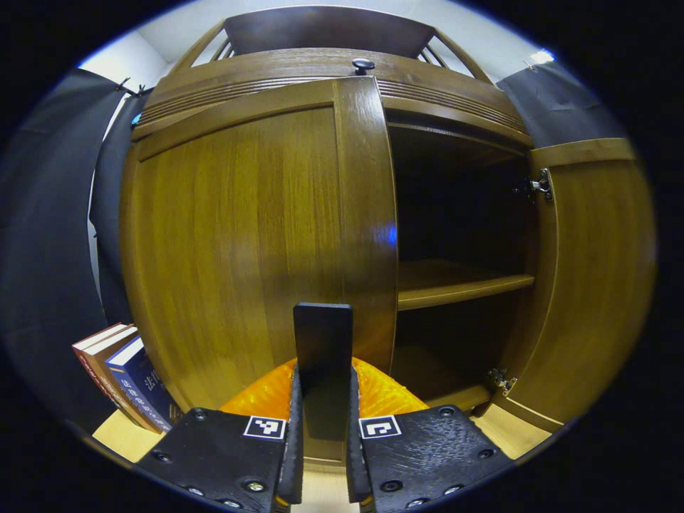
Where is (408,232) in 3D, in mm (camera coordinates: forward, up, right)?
(529, 64, 160)

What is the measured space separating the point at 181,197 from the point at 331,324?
0.478ft

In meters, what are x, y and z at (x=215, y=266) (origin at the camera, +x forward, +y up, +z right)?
(0.143, -0.008, -0.088)

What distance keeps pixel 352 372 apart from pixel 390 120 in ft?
0.80

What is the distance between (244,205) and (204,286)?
0.07m

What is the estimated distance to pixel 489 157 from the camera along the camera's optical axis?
0.27 meters

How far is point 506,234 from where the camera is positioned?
0.29m

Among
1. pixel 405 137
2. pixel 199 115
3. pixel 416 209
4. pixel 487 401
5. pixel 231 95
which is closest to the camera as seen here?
pixel 199 115

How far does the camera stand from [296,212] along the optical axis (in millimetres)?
136

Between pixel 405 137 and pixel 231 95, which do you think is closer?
pixel 231 95

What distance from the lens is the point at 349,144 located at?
0.13 meters

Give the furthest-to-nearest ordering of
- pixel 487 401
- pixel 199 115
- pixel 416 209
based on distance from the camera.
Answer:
pixel 416 209 → pixel 487 401 → pixel 199 115

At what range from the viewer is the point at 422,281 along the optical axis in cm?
29.3

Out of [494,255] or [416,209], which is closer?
[494,255]

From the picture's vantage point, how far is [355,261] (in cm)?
13.8

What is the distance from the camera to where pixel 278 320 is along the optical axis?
0.482 feet

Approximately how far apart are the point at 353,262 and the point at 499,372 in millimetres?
411

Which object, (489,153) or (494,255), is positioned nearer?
(489,153)

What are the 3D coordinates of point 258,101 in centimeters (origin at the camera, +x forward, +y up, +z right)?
(11.8, 12.5, -5.6)

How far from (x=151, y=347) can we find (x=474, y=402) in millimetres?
509

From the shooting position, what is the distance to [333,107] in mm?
123

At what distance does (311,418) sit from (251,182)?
173 mm

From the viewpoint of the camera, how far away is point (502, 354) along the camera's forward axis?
0.31 metres
